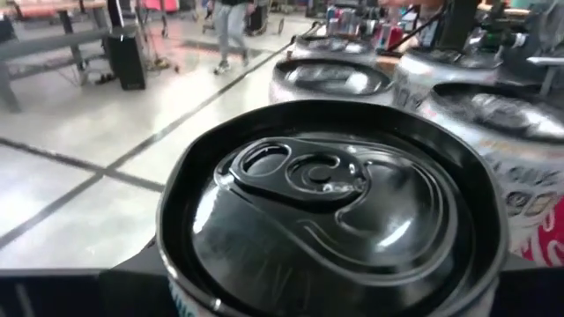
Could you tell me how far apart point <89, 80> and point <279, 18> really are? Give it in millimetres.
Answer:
3801
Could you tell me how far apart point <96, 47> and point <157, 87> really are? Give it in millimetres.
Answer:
869
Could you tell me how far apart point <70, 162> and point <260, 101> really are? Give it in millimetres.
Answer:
1733
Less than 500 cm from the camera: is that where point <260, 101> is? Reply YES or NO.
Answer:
YES
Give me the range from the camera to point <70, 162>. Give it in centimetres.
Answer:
203.2
